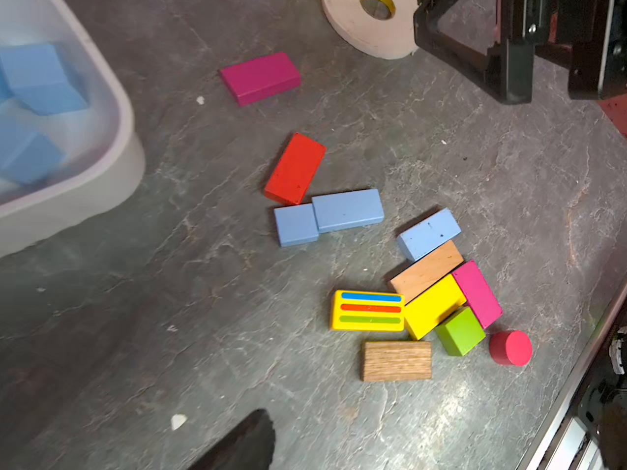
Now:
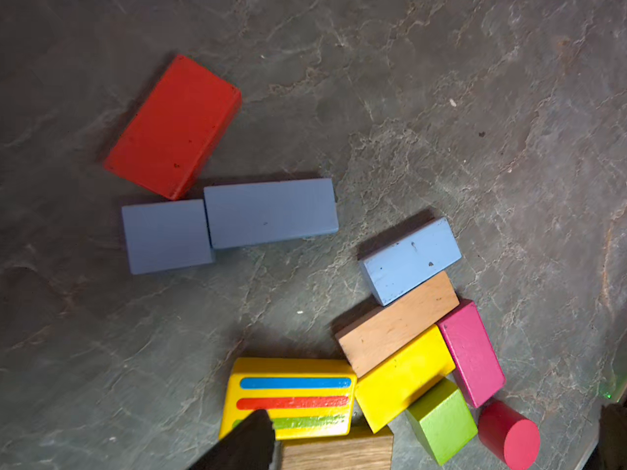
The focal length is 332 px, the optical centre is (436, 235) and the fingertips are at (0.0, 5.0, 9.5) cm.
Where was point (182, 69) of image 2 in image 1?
[298, 139]
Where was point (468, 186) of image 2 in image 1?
[461, 191]
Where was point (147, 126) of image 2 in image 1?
[284, 168]
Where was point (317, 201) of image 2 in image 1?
[371, 201]
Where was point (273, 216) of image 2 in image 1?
[348, 210]
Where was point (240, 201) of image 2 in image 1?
[331, 203]
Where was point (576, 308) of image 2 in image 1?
[551, 268]
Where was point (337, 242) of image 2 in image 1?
[383, 228]
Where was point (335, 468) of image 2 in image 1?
[396, 359]
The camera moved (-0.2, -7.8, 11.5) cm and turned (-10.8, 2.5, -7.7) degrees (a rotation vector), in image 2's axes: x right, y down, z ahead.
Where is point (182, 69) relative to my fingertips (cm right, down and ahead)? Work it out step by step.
In image 1: (298, 139)
Lens distortion: small
Corrected for the turn = (298, 139) rotated by (10.8, -2.5, 7.7) degrees = (288, 42)
Parallax in x = 288 - 182 = 106 px
Pixels from centre = 288 - 436 = -148 px
Depth = (focal length * move right - pixels from centre * move ahead) / parallax = (332 * (-0.2) - (-148) * 11.5) / 106 = (-66.4 - (-1702)) / 106 = 1635.6 / 106 = 15.4 cm
Right of the camera ≈ -11.8 cm
Down from the camera ≈ -7.2 cm
Offset = (right, down, depth) - fingertips = (-11.8, -7.2, 15.4) - (0.0, 5.0, 9.5) = (-11.8, -12.2, 5.9) cm
Between the fingers? no
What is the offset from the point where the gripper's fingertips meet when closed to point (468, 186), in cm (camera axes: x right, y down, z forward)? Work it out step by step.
In image 1: (461, 191)
Lens distortion: small
Corrected for the turn = (461, 191) rotated by (10.8, -2.5, 7.7) degrees = (457, 128)
Parallax in y = 128 - 186 = -58 px
Pixels from centre = 128 - 235 = -107 px
Depth = (focal length * move down - pixels from centre * move ahead) / parallax = (332 * (-7.8) - (-107) * 11.5) / (-58) = (-2589.6 - (-1230.5)) / (-58) = -1359.1 / (-58) = 23.4 cm
Right of the camera ≈ 2.3 cm
Down from the camera ≈ -3.2 cm
Offset = (right, down, depth) - fingertips = (2.3, -3.2, 23.4) - (0.0, 5.0, 9.5) = (2.3, -8.2, 13.9) cm
Between the fingers? no
